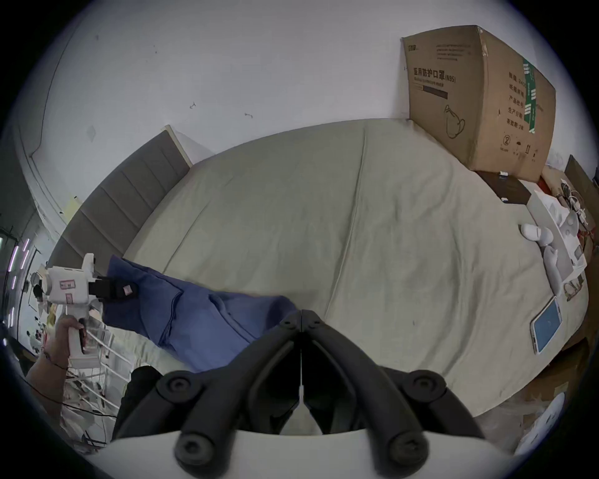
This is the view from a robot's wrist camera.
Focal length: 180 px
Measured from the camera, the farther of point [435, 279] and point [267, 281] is point [267, 281].
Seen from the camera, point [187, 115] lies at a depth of 32.7 inches.
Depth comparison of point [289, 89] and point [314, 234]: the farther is point [289, 89].
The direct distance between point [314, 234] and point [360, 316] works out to 7.3 inches.
